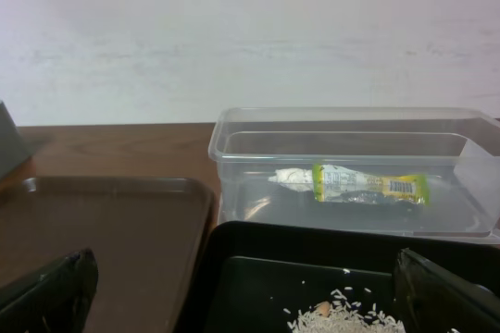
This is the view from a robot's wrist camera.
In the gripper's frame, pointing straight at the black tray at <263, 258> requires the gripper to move down.
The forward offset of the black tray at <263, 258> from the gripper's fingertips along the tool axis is 0.17 m.
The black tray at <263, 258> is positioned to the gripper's right.
